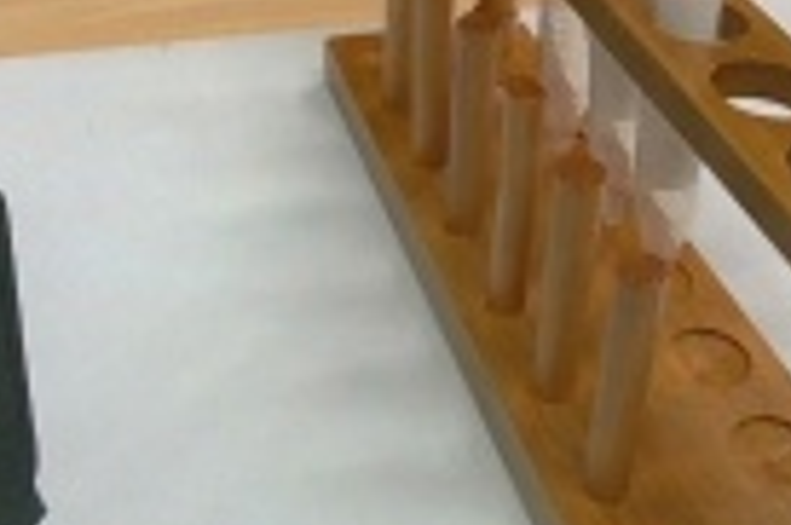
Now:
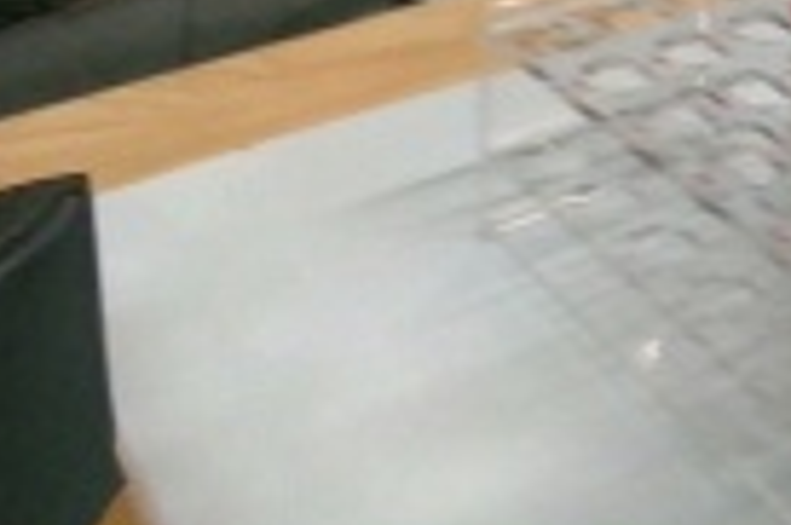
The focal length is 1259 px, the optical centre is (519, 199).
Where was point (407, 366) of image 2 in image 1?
out of view
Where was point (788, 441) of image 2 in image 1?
out of view
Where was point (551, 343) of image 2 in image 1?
out of view
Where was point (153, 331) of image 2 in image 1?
hidden
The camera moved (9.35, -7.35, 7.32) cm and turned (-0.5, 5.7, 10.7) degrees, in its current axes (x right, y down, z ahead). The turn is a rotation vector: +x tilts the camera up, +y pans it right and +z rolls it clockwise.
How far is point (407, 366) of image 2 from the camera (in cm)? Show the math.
Match in image 1: out of view, so can't triangulate
Depth by eye ≈ 33.0 cm
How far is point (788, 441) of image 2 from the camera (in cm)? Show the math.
Match in image 1: out of view, so can't triangulate
Depth by eye ≈ 30.3 cm
